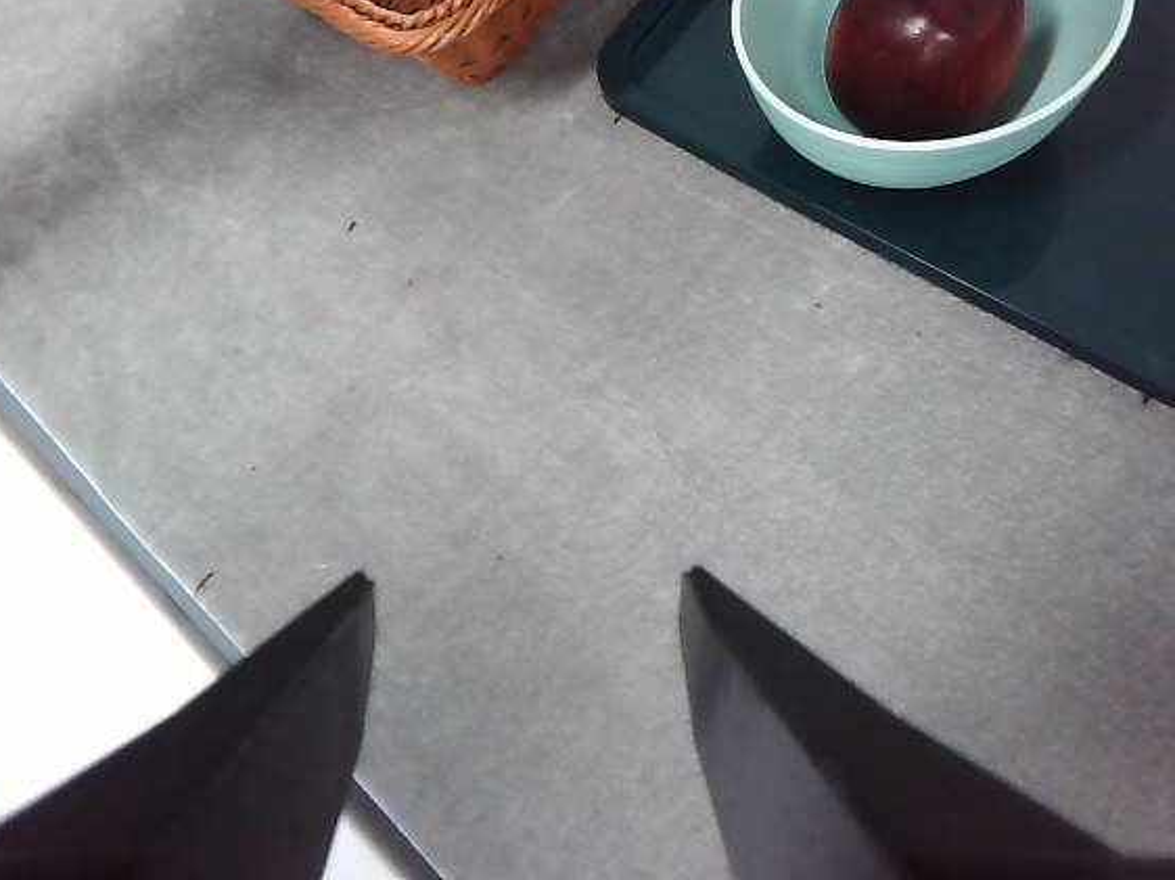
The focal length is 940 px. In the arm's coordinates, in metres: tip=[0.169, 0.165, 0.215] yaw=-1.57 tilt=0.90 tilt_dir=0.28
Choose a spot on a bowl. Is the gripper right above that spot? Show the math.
Bowl: at (778, 67)
Going straight down, the gripper lands at: (724, 757)
Offset right in the picture ~ 0.045 m
Offset up in the picture ~ 0.228 m
Picture right, in the arm's axes = (cos(yaw), sin(yaw)) = (cos(-1.57), sin(-1.57)) = (0.001, -1.000)
Picture up, in the arm's axes = (-sin(yaw), cos(yaw)) = (1.000, 0.001)
Move = offset right * picture right + offset up * picture up = 0.045 * (0.001, -1.000) + 0.228 * (1.000, 0.001) = (0.228, -0.045) m
Goal = tip + move = (0.169, 0.165) + (0.228, -0.045) = (0.397, 0.120) m
Length of the move = sqrt(0.228**2 + (-0.045)**2) = 0.232 m
Lined up (within 0.02 m)? 0.232 >= 0.02, so no
